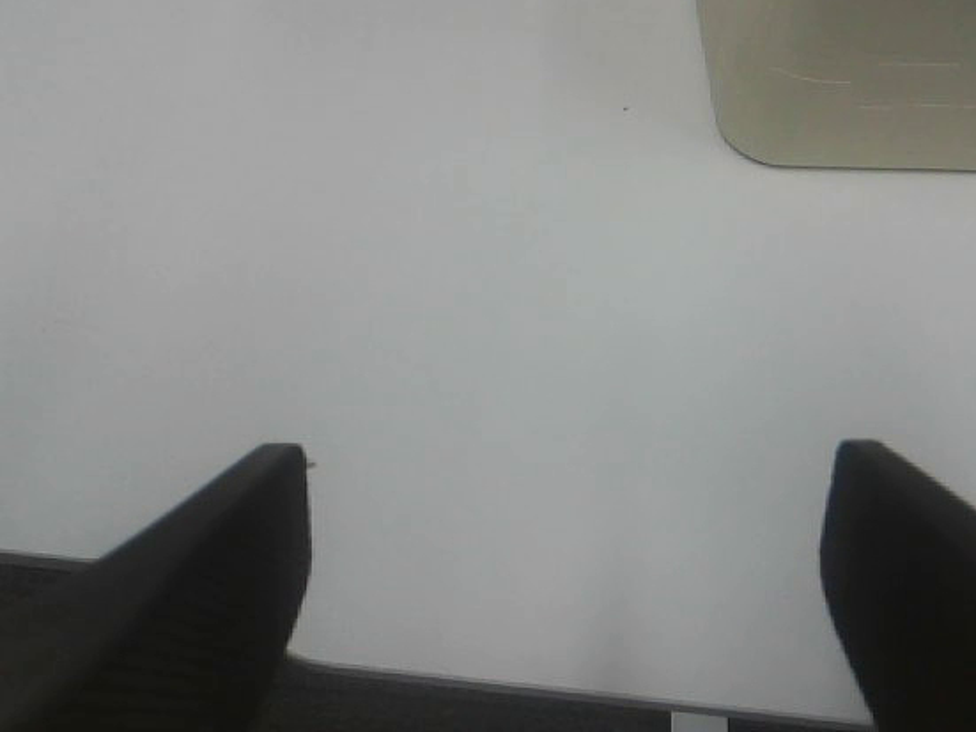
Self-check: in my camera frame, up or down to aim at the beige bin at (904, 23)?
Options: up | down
up

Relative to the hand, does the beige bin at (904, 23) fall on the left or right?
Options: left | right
right

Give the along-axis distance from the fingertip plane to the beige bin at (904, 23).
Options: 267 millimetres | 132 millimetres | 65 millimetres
267 millimetres

